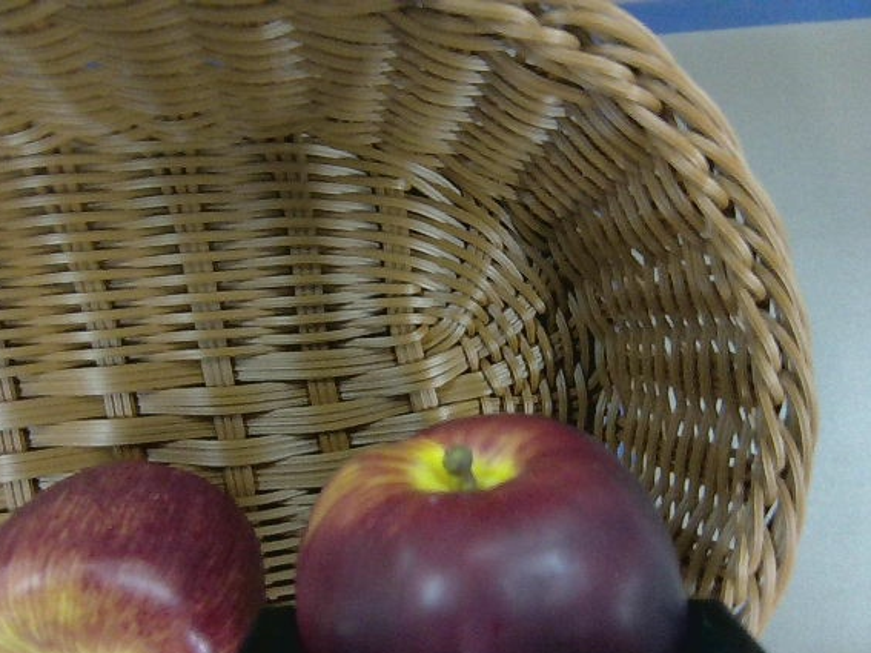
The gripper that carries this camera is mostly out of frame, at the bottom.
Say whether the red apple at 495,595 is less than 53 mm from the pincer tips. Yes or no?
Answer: Yes
